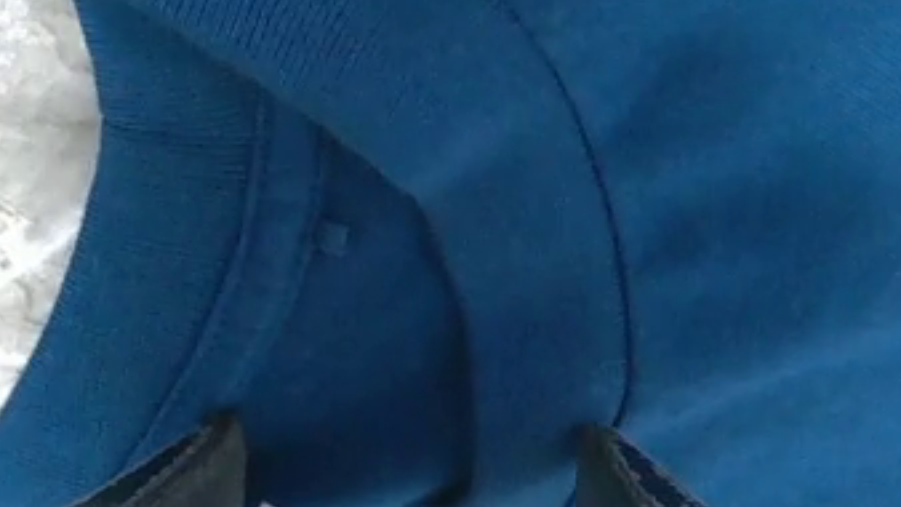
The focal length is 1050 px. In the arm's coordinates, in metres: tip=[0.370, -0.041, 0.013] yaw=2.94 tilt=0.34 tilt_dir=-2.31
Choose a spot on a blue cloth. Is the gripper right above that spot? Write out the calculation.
Blue cloth: at (771, 76)
Spot straight below the gripper: (402, 445)
Error right in the image: about 0.046 m
Error up in the image: about 0.052 m
Image right, in the arm's axes = (cos(yaw), sin(yaw)) = (cos(2.94), sin(2.94)) = (-0.980, 0.200)
Image up, in the arm's axes = (-sin(yaw), cos(yaw)) = (-0.200, -0.980)
Move = error right * image right + error up * image up = 0.046 * (-0.980, 0.200) + 0.052 * (-0.200, -0.980) = (-0.055, -0.042) m
Target = tip + move = (0.370, -0.041) + (-0.055, -0.042) = (0.315, -0.083) m
Distance to move = sqrt((-0.055)^2 + (-0.042)^2) = 0.069 m
Lined up (within 0.02 m)? 0.069 >= 0.02, so no
